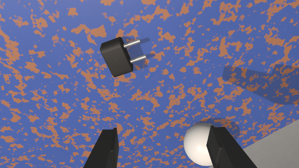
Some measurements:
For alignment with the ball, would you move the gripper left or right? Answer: right
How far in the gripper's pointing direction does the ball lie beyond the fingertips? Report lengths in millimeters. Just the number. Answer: 91
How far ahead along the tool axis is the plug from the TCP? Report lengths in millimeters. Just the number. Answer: 111
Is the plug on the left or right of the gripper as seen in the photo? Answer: left
